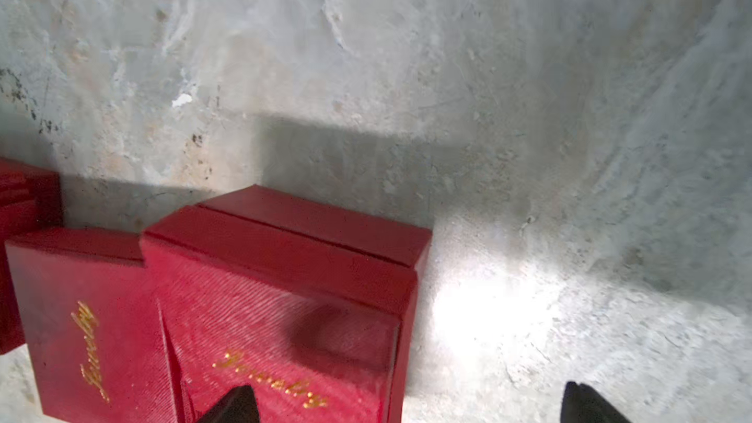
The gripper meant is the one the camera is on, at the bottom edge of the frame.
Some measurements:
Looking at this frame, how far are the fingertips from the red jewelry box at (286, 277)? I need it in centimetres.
4.7
